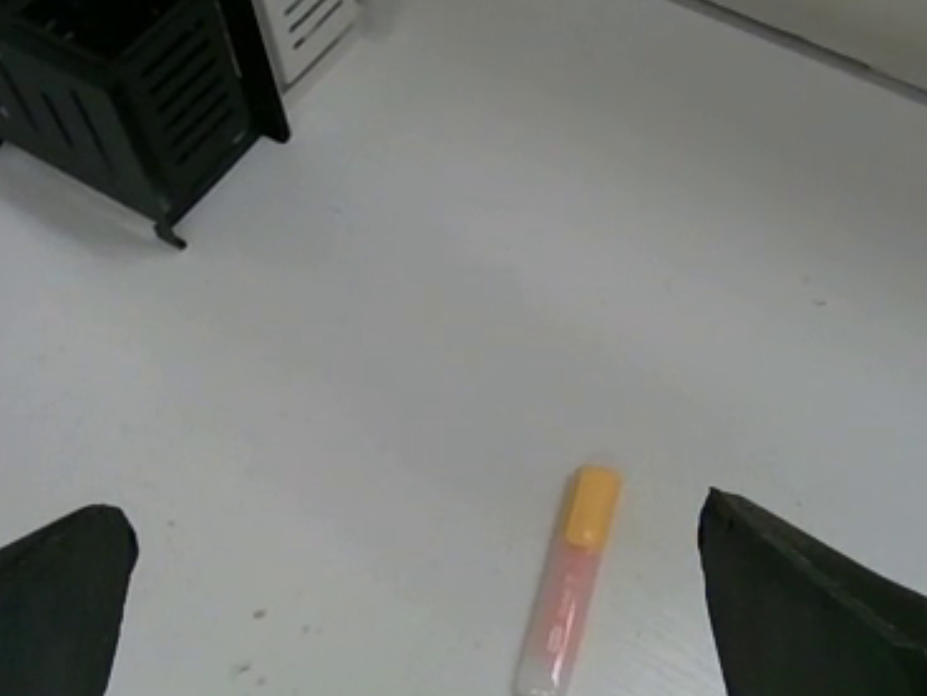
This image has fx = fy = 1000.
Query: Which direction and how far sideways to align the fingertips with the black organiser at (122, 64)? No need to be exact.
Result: Roughly 16 cm left.
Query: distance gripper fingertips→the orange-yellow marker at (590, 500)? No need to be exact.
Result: My estimate: 35 cm.
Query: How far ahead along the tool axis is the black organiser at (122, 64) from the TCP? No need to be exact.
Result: It's 37 cm.
